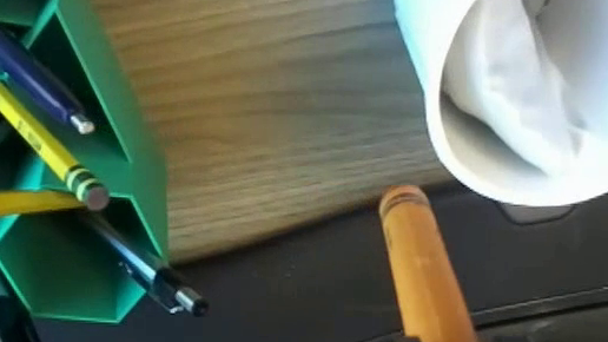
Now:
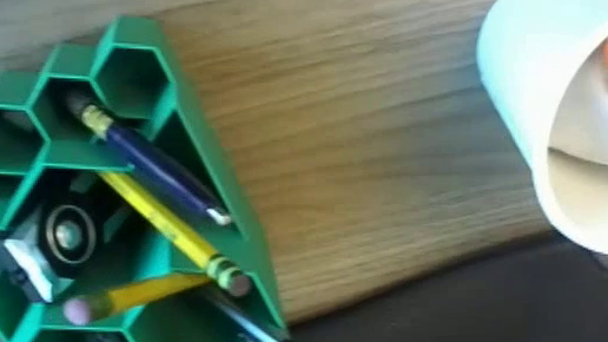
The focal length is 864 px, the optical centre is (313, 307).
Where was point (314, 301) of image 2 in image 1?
[214, 238]
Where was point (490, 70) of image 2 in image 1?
[404, 4]
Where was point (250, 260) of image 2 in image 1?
[131, 183]
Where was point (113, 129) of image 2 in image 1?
out of view
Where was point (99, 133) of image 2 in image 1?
out of view
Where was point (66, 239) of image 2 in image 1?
out of view
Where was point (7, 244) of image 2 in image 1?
out of view
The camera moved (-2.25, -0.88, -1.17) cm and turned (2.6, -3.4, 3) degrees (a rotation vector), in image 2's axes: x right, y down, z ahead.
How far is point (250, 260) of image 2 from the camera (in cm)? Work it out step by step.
In image 1: (131, 183)
Lens distortion: small
Corrected for the turn = (131, 183) rotated by (-2.6, 3.4, -3) degrees = (180, 232)
Shift in x = 180 - 250 = -70 px
Pixels from centre = 180 - 313 = -133 px
Depth = (focal length × move right - pixels from centre × move ahead) / shift = (864 × (-2.25) - (-133) × (-1.17)) / (-70) = (-1944 - 155.61) / (-70) = -2099.61 / (-70) = 30.0 cm
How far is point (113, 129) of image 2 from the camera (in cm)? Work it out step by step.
In image 1: out of view, so can't triangulate
Depth ≈ 28.7 cm
